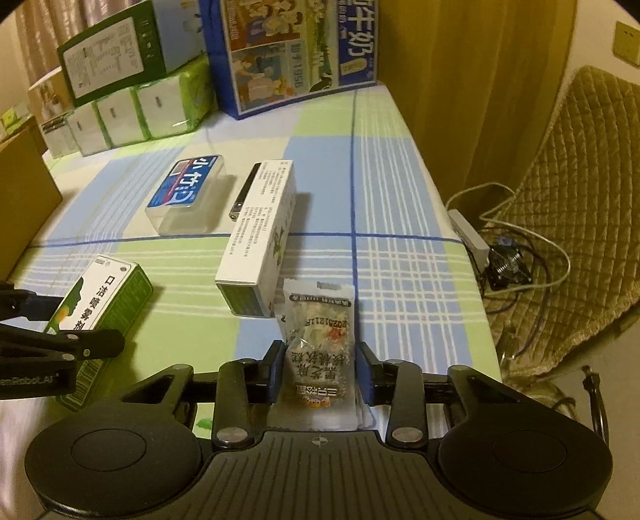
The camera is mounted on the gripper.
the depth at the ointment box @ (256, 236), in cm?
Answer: 18.5cm
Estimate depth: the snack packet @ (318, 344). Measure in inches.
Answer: 5.5in
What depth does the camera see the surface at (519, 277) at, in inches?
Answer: 22.7in
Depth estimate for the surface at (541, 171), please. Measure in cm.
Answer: 51.5cm
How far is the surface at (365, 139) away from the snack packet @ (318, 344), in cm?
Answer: 28.6cm
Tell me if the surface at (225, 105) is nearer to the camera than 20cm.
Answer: No
